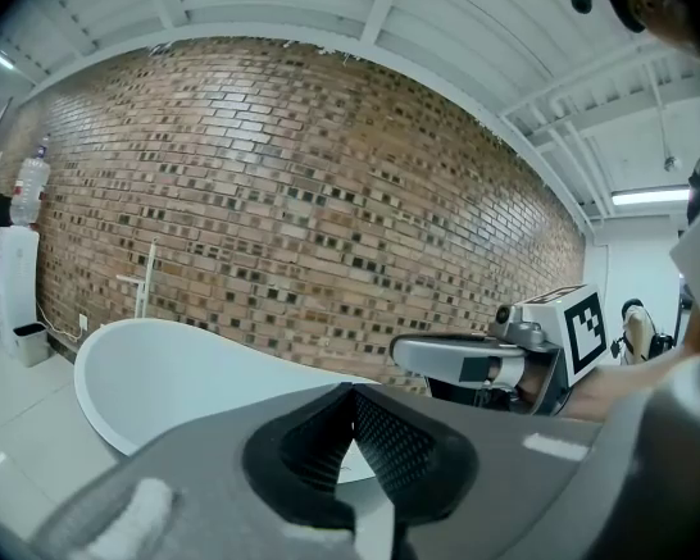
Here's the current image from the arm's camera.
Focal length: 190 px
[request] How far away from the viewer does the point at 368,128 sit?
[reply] The point at 368,128 sits about 0.905 m away.
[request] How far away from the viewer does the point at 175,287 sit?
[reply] The point at 175,287 sits about 0.742 m away.
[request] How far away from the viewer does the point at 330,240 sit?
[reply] The point at 330,240 sits about 0.899 m away.
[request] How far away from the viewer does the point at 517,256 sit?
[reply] The point at 517,256 sits about 1.215 m away.
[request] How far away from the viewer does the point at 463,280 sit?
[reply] The point at 463,280 sits about 1.091 m away.
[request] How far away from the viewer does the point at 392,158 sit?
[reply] The point at 392,158 sits about 0.945 m away.
